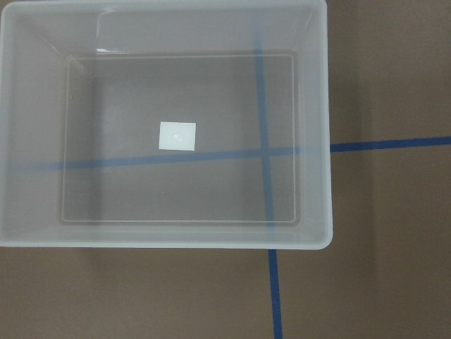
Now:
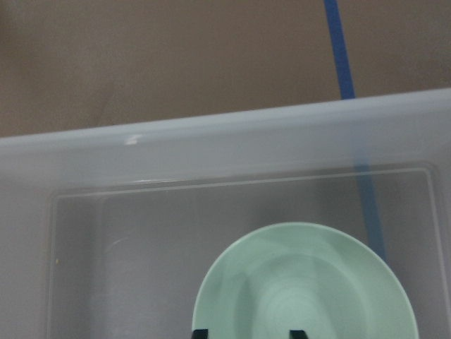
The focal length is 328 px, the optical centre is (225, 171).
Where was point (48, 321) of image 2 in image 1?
[65, 136]
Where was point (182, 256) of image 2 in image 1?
[147, 99]
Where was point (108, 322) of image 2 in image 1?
[103, 136]
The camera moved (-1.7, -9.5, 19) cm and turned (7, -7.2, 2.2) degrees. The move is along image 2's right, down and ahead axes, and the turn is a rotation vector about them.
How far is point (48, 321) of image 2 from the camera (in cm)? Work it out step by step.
In image 1: (65, 136)
Lens distortion: small
With the camera's turn undone = (65, 136) rotated by (-7, 7.2, -2.2) degrees = (114, 182)
Parallax in y = 182 - 321 = -139 px
Pixels from centre = 182 - 171 = 11 px
Depth = (focal length * move down - pixels from centre * move ahead) / parallax = (328 * (-9.5) - 11 * 19) / (-139) = (-3116 - 209) / (-139) = -3325 / (-139) = 23.9 cm
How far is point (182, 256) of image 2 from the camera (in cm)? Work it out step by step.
In image 1: (147, 99)
Lens distortion: small
With the camera's turn undone = (147, 99) rotated by (-7, 7.2, -2.2) degrees = (189, 143)
Parallax in y = 143 - 256 = -113 px
Pixels from centre = 143 - 171 = -28 px
Depth = (focal length * move down - pixels from centre * move ahead) / parallax = (328 * (-9.5) - (-28) * 19) / (-113) = (-3116 - (-532)) / (-113) = -2584 / (-113) = 22.9 cm
